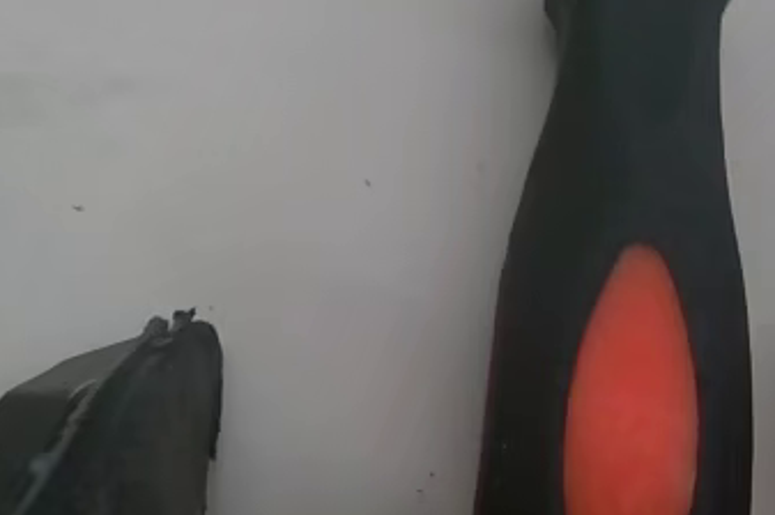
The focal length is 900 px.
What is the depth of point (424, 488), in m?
0.095
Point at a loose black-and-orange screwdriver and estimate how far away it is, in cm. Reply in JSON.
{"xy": [615, 385], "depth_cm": 8.0}
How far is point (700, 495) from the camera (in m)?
0.078
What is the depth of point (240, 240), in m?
0.103
